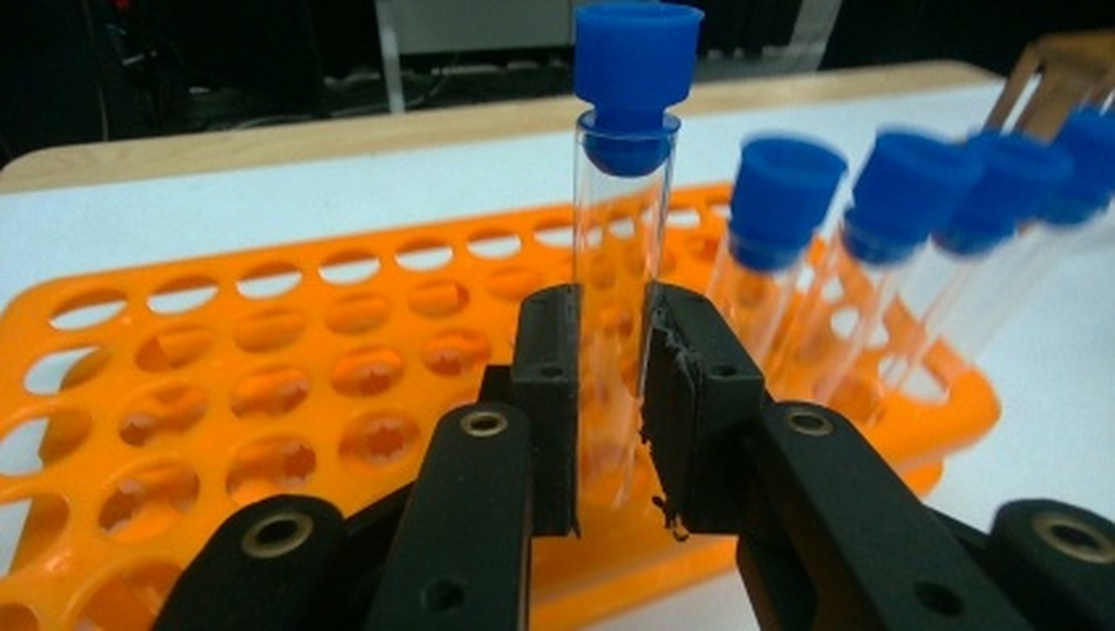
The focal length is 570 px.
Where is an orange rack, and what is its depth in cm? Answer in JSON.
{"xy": [227, 379], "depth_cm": 13.8}
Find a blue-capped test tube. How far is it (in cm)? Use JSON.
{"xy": [919, 174], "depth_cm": 8.7}
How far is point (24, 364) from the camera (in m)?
0.137
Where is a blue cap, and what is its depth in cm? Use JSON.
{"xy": [792, 169], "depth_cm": 8.7}
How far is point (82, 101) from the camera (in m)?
1.069
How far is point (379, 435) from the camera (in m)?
0.131
